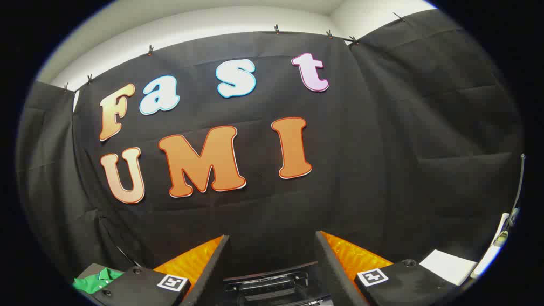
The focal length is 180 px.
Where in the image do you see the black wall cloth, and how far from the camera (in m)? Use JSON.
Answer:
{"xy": [406, 127], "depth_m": 0.817}

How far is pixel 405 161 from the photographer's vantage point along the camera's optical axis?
0.830 metres

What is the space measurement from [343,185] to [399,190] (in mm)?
386

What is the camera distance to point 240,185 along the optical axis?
0.778 meters

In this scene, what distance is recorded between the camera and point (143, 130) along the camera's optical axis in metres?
0.745

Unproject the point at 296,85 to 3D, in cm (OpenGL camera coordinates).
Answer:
(13.7, 43.3, -91.0)

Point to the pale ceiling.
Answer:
(245, 3)

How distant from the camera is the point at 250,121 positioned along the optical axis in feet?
2.746

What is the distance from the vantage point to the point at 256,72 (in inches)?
34.90

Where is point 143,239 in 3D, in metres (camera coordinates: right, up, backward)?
(-0.739, -0.544, -0.682)

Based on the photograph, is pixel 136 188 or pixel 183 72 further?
pixel 183 72

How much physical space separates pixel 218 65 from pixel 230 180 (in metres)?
0.729

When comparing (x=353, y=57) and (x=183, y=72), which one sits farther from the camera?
(x=353, y=57)

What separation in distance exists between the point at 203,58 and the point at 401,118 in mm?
1241

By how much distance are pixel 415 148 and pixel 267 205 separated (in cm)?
91.9

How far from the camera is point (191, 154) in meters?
0.761

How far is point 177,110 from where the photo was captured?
79.5cm

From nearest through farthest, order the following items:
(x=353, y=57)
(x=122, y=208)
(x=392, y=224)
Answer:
(x=122, y=208)
(x=392, y=224)
(x=353, y=57)

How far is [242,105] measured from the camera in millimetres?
844
